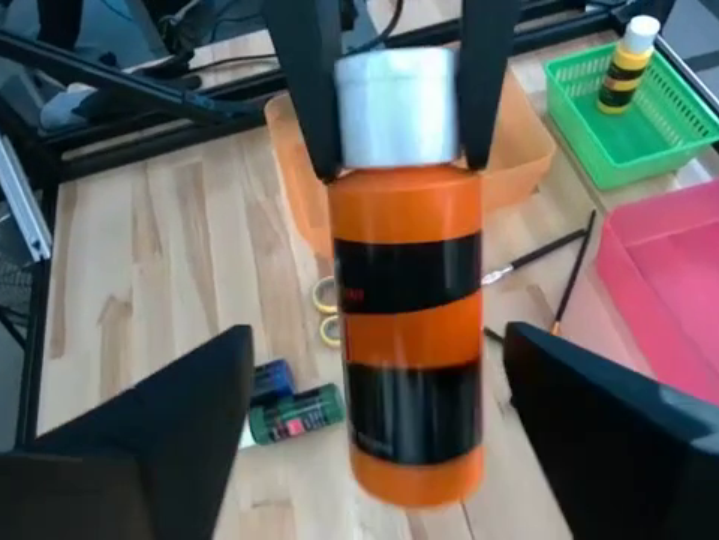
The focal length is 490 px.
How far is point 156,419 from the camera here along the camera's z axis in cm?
6.4

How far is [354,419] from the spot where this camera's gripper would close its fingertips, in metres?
0.021

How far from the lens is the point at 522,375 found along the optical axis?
100mm

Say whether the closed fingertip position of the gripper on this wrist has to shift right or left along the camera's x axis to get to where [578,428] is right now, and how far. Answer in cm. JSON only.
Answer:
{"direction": "right", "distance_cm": 2.9}

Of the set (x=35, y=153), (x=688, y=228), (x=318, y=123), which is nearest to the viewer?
(x=318, y=123)

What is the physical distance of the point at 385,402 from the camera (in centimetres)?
10.6

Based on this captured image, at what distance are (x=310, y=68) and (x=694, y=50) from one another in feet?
6.990

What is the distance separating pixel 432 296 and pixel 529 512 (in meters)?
0.352

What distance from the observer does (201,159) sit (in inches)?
23.28

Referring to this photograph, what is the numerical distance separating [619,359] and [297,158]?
386 millimetres

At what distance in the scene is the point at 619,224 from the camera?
44.0 centimetres

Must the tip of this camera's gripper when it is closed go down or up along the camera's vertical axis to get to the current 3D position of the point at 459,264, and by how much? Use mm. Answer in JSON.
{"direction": "up", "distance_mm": 19}

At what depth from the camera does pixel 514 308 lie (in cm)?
45.6

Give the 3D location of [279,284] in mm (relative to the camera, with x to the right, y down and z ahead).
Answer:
(-82, 14, 496)

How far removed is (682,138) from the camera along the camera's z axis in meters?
0.499

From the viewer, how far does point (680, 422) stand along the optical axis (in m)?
0.065

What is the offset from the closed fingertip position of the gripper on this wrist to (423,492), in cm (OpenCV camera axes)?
(0.7, 3.2, 0.1)

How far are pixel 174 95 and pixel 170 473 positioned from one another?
0.558m

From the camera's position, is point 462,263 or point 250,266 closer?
point 462,263

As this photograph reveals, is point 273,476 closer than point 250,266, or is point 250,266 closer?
point 273,476

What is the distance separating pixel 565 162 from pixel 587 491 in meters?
0.505

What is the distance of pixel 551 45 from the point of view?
0.609m

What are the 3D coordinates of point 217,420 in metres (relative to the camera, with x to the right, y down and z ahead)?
(-0.024, 0.026, 0.083)

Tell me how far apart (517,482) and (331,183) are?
363 mm

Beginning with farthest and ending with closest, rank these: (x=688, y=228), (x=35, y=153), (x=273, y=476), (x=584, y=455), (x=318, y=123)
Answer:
(x=35, y=153) → (x=688, y=228) → (x=273, y=476) → (x=318, y=123) → (x=584, y=455)

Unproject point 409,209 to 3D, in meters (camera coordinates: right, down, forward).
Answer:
(0.009, -0.011, 0.092)

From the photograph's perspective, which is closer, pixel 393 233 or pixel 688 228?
pixel 393 233
